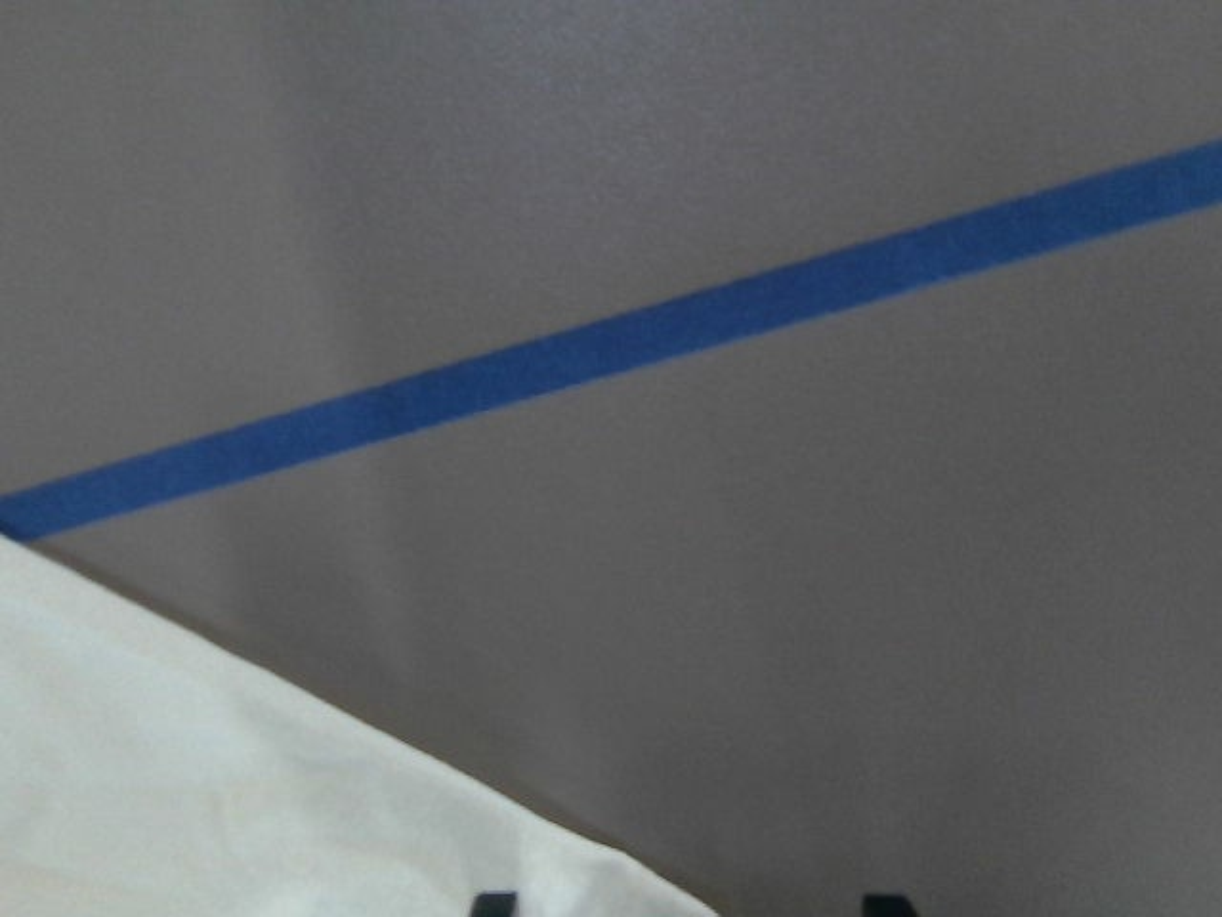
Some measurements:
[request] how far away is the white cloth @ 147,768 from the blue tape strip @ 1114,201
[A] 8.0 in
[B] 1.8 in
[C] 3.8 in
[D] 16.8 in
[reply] A
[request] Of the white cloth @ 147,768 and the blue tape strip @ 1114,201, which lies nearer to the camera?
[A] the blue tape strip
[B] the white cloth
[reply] A
